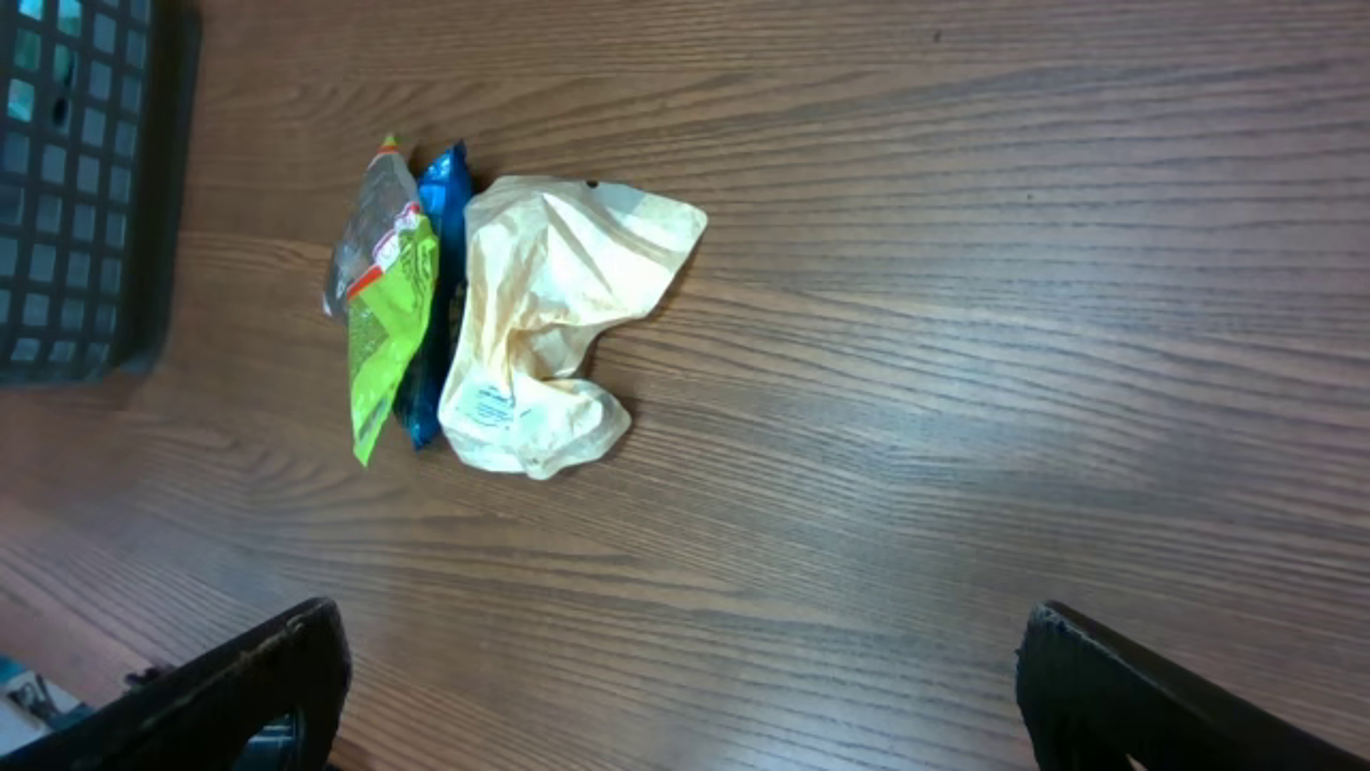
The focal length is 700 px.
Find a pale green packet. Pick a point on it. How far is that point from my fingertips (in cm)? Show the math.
Where the fingertips would meet: at (677, 637), depth ≈ 9.5 cm
Pale green packet: at (392, 292), depth ≈ 40.2 cm
Forward = object depth − fingertip depth = 40.2 − 9.5 = 30.7 cm
Right of the fingertips ≈ -16.6 cm
Down from the fingertips ≈ -8.7 cm
Distance = √(forward² + right² + down²) = √(30.7² + (-16.6)² + (-8.7)²) = 36.0 cm
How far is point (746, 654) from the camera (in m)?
0.372
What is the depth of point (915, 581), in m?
0.340
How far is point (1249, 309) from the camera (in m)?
0.293
